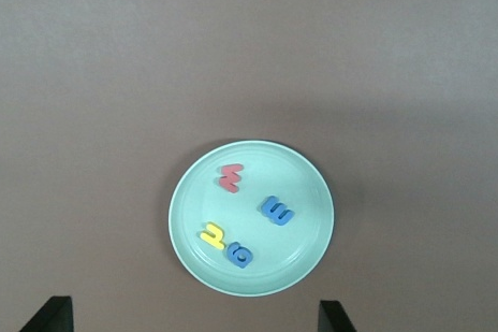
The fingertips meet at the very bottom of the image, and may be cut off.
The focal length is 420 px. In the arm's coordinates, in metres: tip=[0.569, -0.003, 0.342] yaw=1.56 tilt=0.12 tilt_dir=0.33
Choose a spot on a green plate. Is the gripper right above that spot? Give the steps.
Green plate: pixel (298, 255)
Where the gripper would land: (203, 160)
Offset right in the picture ≈ 0.116 m
Offset up in the picture ≈ -0.127 m
Picture right, in the arm's axes = (cos(yaw), sin(yaw)) = (cos(1.56), sin(1.56)) = (0.011, 1.000)
Picture up, in the arm's axes = (-sin(yaw), cos(yaw)) = (-1.000, 0.011)
Move = offset right * picture right + offset up * picture up = 0.116 * (0.011, 1.000) + (-0.127) * (-1.000, 0.011) = (0.128, 0.115) m
Target = tip + move = (0.569, -0.003) + (0.128, 0.115) = (0.697, 0.112) m
Distance to move = sqrt(0.128^2 + 0.115^2) = 0.172 m
Lined up (within 0.02 m)? 0.172 >= 0.02, so no
